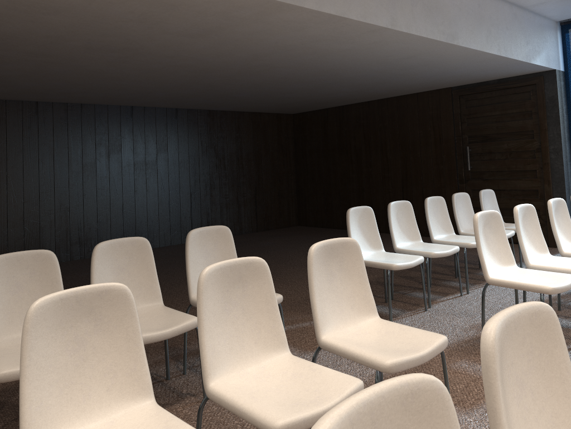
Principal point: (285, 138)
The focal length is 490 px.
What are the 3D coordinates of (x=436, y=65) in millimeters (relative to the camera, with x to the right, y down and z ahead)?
(1885, -914, 6108)

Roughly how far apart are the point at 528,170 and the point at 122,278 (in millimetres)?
6123

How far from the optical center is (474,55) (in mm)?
5622

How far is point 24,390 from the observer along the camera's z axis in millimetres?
1495

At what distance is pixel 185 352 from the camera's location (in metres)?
3.11

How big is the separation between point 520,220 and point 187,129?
21.2 feet

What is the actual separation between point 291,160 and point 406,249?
630 centimetres

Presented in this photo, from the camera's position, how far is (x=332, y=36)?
4.48 metres

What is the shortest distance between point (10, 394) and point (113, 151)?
18.1 ft

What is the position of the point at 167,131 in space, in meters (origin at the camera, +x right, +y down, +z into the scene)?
(-2.14, -0.13, 8.82)

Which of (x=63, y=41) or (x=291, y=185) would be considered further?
(x=291, y=185)

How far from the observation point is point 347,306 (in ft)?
8.20

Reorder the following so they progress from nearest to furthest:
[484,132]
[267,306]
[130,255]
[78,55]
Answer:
[267,306]
[130,255]
[78,55]
[484,132]

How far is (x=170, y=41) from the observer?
4413 mm

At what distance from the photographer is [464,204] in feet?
18.6

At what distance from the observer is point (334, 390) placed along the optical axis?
1.77m

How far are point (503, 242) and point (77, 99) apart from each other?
6.29 metres

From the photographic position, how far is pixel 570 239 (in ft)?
14.1

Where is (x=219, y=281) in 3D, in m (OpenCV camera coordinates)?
(-0.27, 0.59, 2.02)

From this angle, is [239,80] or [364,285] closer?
[364,285]

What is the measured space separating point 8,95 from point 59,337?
242 inches

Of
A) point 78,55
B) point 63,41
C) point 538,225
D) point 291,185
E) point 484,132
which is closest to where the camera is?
point 538,225

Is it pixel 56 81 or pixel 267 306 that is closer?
pixel 267 306
